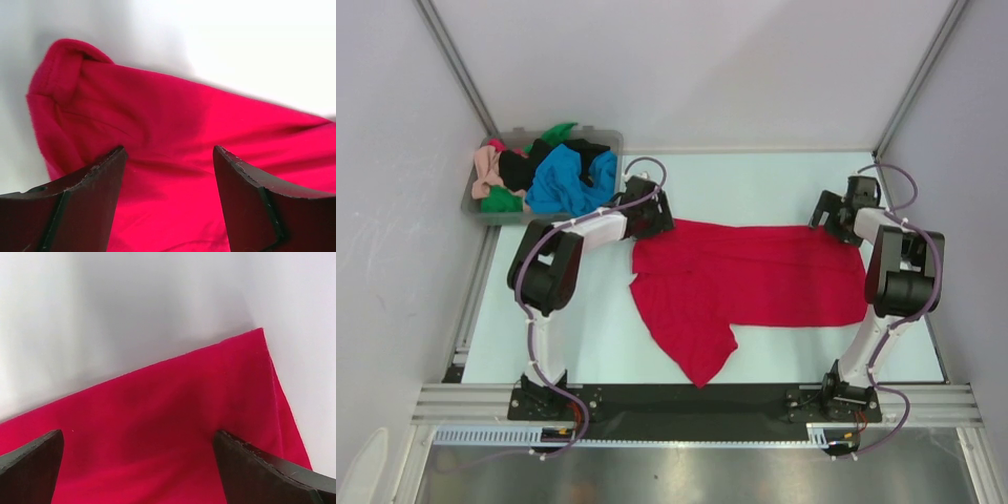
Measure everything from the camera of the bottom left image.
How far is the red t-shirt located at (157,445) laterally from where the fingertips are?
1.2 cm right

